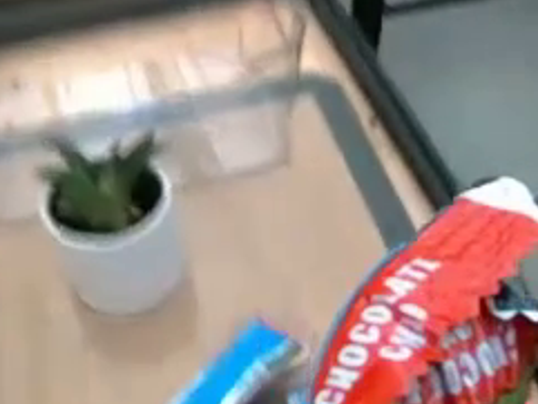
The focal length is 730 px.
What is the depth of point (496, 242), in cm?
6.0
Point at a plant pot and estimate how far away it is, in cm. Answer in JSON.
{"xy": [123, 266], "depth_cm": 41.5}
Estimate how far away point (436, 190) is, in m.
0.499
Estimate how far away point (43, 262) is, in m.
0.480
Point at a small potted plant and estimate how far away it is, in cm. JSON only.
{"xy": [110, 215], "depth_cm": 41.0}
